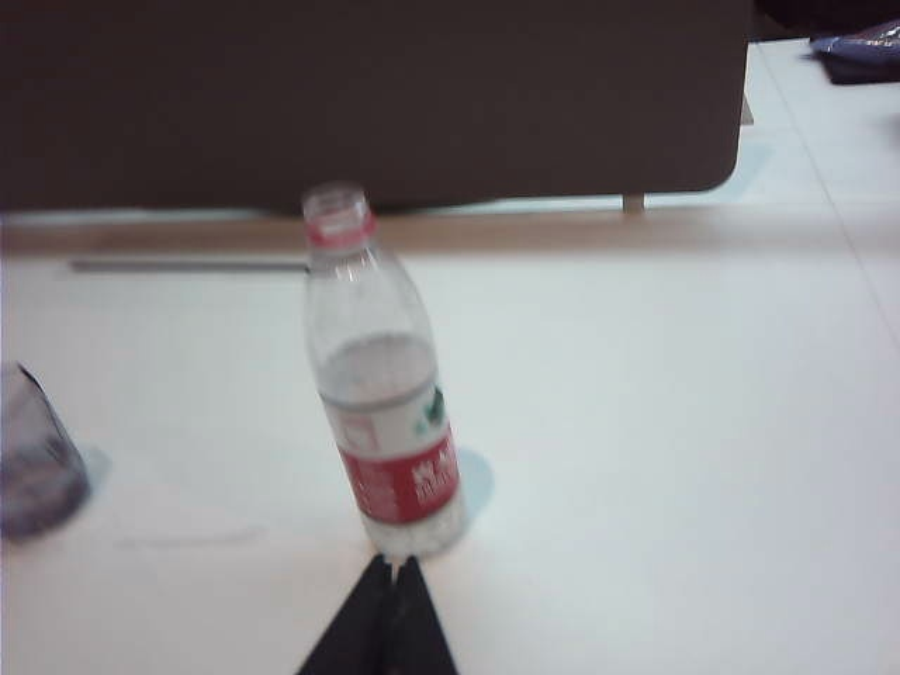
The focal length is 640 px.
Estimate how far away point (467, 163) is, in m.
0.732
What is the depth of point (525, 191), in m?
0.736
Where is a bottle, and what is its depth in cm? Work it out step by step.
Location: (370, 348)
Opposite edges: (316, 381), (435, 357)
Span in pixels = sqrt((435 - 316)^2 + (381 - 357)^2) = 121 px
Physical span ≈ 6.0 cm
Depth = focal length * physical span / span in pixels = 640 * 6.0 / 121 = 31.7 cm
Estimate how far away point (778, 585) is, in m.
0.344
